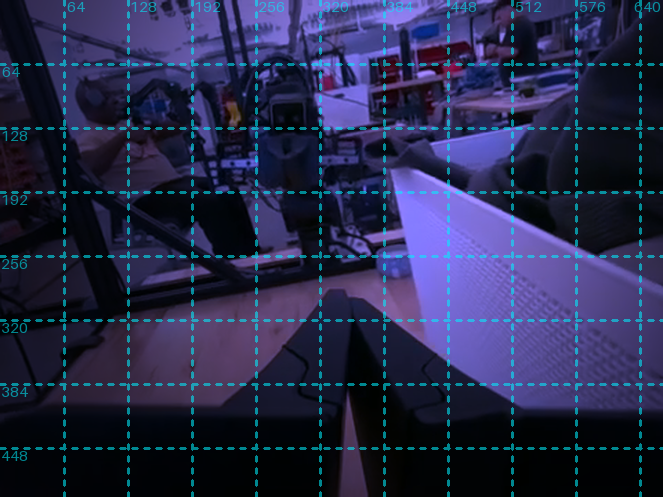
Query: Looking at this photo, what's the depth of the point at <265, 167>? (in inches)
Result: That's 21.5 in.
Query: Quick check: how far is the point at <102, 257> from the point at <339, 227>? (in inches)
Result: About 15.7 in apart.
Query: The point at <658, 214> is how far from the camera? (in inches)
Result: Its depth is about 6.7 in.
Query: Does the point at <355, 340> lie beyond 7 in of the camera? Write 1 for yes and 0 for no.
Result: 0
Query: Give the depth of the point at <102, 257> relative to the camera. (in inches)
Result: The point at <102, 257> sits about 28.5 in away.
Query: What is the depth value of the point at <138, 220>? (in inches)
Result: 28.1 in or so.
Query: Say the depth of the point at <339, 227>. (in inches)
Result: Estimated at 29.9 in.
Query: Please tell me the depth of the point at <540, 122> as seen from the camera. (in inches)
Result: Close to 14.7 in.
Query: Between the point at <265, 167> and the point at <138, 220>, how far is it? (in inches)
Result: Roughly 11.5 in.
